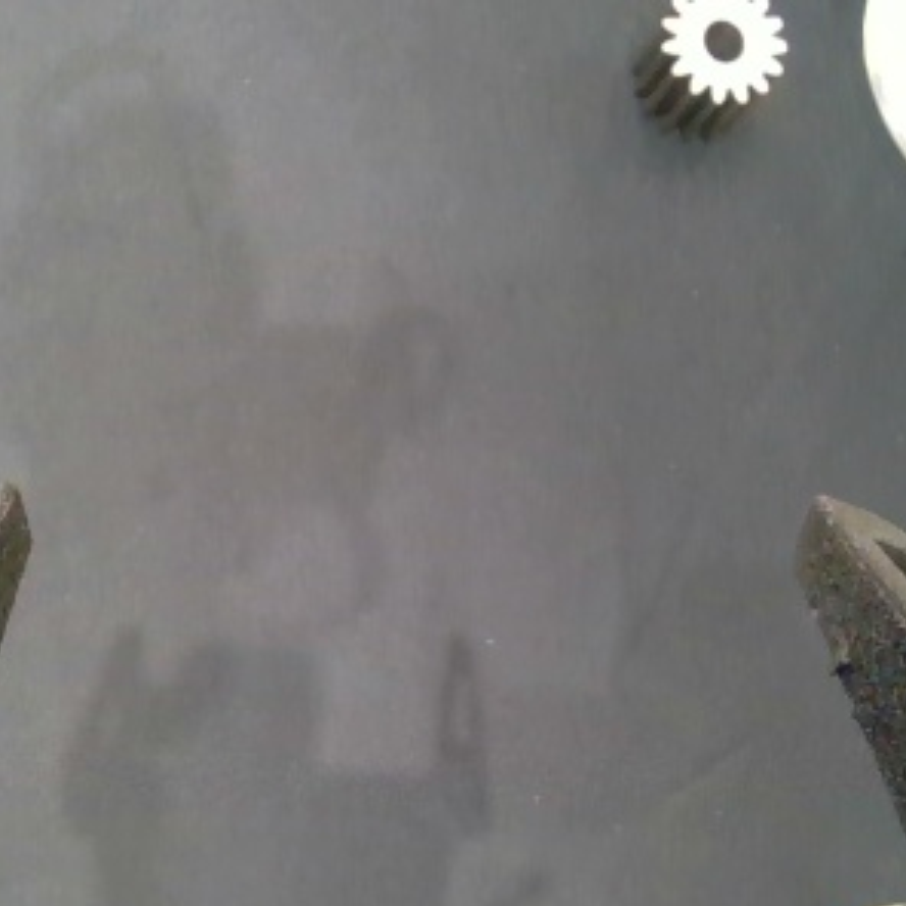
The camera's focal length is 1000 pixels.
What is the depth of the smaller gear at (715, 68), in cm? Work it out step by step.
True size ≈ 4.7 cm
Endpoints: (638, 68), (782, 68)
Size in pixels = 782 - 638 = 144 px
Distance from the camera = focal length · true size / size in pixels = 1000 · 4.7 / 144 = 32.6 cm
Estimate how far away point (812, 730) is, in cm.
34.1
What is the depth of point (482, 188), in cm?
34.3
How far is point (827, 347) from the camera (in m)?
0.352
